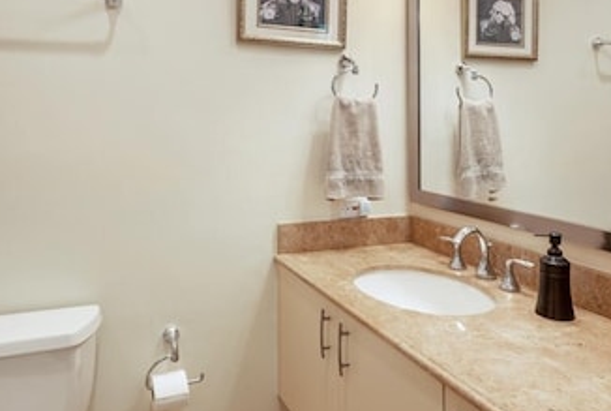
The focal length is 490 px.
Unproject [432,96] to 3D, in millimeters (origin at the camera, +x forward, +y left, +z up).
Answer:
(1781, -441, 401)

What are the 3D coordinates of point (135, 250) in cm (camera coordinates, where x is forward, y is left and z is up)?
(152, 54, -14)

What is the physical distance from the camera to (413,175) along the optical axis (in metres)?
1.91

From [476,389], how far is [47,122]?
1.26 metres

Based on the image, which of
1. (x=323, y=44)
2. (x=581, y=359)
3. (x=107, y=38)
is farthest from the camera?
(x=323, y=44)

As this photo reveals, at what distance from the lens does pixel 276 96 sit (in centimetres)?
166

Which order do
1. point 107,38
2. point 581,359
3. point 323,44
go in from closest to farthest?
point 581,359, point 107,38, point 323,44

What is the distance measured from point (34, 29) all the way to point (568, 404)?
1517 mm

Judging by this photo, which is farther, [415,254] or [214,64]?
[415,254]

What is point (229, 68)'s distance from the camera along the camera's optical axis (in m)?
1.57

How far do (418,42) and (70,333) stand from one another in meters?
1.49

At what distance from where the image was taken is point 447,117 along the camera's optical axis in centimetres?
174

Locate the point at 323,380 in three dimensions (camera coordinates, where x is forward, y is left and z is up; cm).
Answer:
(152, -4, -49)

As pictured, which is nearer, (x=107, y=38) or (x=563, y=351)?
(x=563, y=351)

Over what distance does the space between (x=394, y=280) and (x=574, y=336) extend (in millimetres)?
561

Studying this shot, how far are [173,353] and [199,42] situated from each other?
1001 millimetres

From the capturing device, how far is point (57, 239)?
1407mm

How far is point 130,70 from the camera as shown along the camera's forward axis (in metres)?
1.42

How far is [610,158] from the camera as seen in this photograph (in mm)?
1278

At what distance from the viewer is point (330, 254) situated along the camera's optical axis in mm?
1796

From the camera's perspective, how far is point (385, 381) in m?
1.22

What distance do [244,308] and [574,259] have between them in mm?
982
